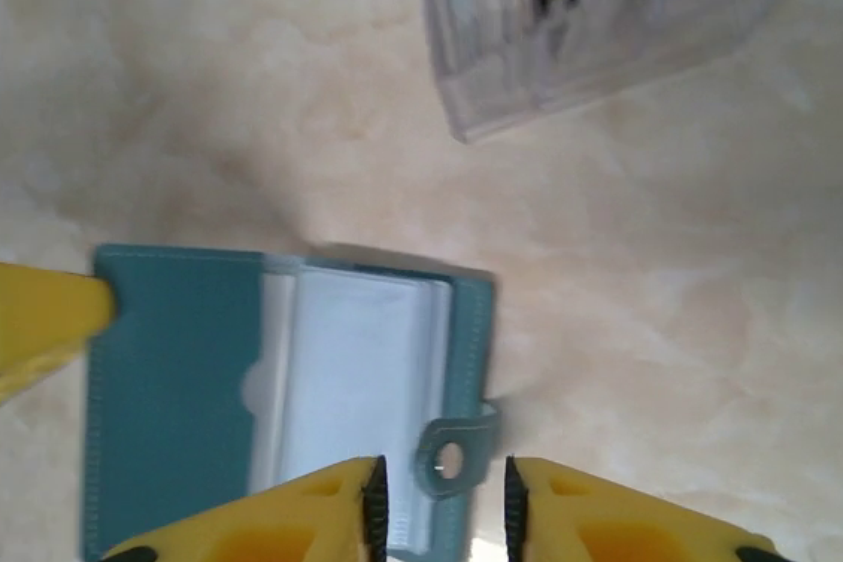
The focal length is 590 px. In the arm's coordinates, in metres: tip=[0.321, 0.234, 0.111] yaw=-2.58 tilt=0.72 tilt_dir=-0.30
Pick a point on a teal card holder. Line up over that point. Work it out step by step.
Teal card holder: at (169, 421)
Going straight down, the gripper lands at: (607, 397)
Error right in the image ≈ -0.133 m
Error up in the image ≈ -0.010 m
Image right, in the arm's axes = (cos(yaw), sin(yaw)) = (cos(-2.58), sin(-2.58)) = (-0.846, -0.533)
Image up, in the arm's axes = (-sin(yaw), cos(yaw)) = (0.533, -0.846)
Move = error right × image right + error up × image up = -0.133 × (-0.846, -0.533) + (-0.010) × (0.533, -0.846) = (0.107, 0.079) m
New position = tip + move = (0.321, 0.234) + (0.107, 0.079) = (0.428, 0.313) m
Length of the move = √(0.107² + 0.079²) = 0.133 m
Lined up already (within 0.02 m)? 0.133 ≥ 0.02, so no
